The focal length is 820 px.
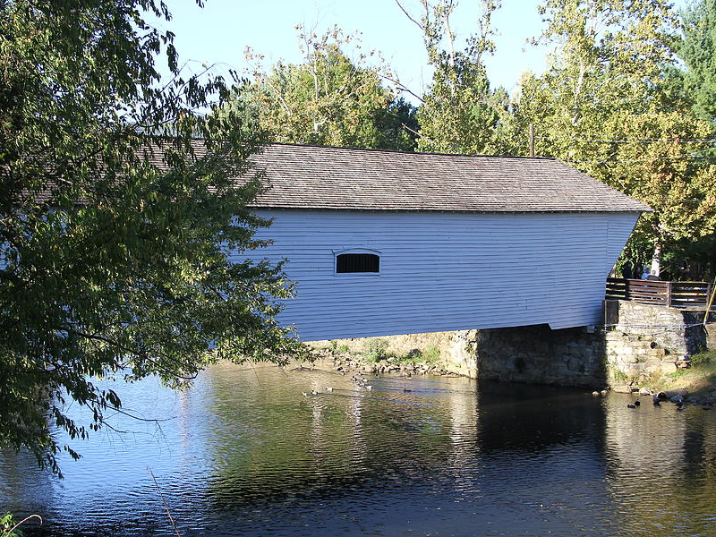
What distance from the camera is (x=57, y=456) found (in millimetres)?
15958

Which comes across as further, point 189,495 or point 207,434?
point 207,434

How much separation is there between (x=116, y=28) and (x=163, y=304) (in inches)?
149

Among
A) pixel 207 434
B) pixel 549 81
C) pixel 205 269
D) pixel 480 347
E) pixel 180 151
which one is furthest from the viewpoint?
pixel 549 81

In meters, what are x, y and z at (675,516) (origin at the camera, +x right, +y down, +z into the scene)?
(4.90, 3.83, 12.66)

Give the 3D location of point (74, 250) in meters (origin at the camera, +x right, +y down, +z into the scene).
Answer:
(-2.21, -0.14, 6.34)

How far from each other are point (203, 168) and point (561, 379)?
15.4 meters

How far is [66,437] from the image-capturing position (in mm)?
16567

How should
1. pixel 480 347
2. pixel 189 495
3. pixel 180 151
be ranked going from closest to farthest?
pixel 180 151
pixel 189 495
pixel 480 347

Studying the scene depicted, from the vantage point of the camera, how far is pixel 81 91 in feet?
26.6

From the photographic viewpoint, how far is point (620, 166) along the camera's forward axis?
26821 mm

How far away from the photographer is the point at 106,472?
47.2 ft

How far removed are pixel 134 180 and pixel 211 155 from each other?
4.74 m

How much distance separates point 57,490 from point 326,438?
218 inches

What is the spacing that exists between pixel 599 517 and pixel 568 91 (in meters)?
21.8

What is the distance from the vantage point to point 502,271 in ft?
65.2

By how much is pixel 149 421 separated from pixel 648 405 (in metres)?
11.9

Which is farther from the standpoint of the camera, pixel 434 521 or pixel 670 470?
pixel 670 470

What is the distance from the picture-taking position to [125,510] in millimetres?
12668

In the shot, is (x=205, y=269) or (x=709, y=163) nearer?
(x=205, y=269)

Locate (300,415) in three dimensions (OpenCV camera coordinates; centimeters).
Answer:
(-132, 337, 1868)

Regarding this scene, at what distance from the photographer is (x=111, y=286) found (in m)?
8.91

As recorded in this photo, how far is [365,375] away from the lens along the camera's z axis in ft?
80.9
